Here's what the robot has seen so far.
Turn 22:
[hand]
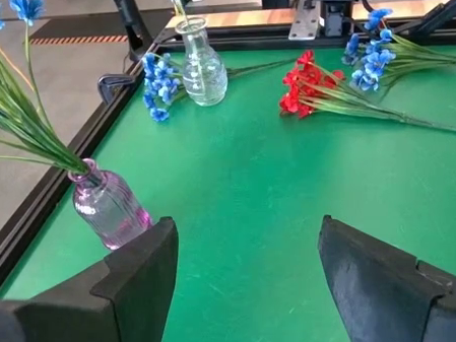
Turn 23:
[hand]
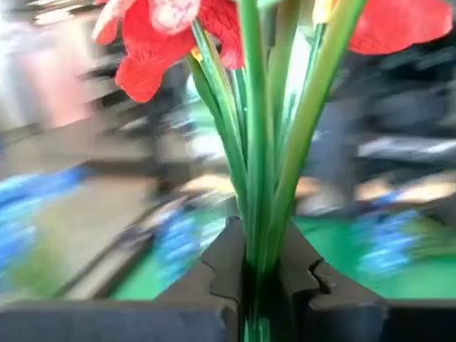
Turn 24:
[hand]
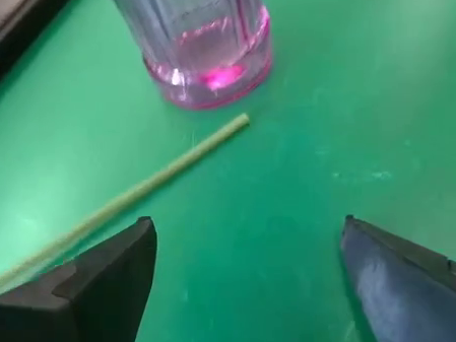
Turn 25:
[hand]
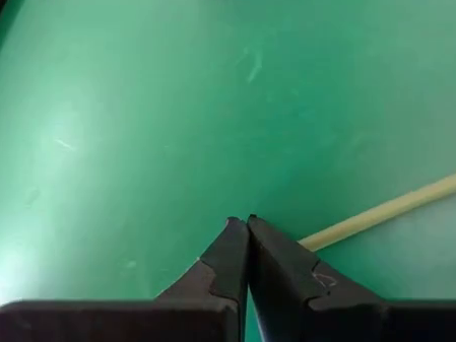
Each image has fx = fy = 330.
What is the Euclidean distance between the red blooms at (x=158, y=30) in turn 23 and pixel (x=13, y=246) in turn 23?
About 9.0 inches.

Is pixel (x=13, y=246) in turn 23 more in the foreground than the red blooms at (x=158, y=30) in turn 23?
No.

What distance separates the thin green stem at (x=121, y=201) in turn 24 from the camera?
About 5.6 inches.

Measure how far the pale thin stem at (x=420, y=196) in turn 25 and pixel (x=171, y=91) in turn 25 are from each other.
About 3.6 inches.

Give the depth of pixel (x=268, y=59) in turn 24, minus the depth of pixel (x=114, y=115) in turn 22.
-16.8 inches.

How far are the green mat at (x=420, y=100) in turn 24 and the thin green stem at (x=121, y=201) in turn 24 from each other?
About 5.2 inches.

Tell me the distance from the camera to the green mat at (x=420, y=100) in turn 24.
About 5.3 inches.

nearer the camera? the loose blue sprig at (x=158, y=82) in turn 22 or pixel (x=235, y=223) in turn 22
Pixel (x=235, y=223) in turn 22.

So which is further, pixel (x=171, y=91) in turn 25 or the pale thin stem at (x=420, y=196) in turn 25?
Pixel (x=171, y=91) in turn 25.

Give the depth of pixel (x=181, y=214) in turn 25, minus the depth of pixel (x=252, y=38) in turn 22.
-21.5 inches.

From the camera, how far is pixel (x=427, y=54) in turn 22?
About 20.6 inches.

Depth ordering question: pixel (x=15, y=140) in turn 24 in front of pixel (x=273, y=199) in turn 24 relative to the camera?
No.

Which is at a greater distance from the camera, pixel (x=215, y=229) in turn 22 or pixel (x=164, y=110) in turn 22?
Pixel (x=164, y=110) in turn 22.

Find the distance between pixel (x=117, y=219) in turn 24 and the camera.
About 5.5 inches.

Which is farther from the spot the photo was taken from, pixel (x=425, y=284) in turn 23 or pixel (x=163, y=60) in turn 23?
Pixel (x=425, y=284) in turn 23.

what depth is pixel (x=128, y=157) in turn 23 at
About 148.0 inches.

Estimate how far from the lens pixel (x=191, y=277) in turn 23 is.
About 2.6 inches.

